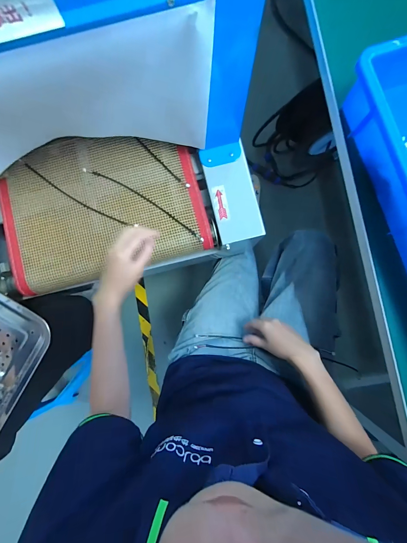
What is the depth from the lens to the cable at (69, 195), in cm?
50.4
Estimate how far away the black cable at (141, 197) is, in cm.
49.9
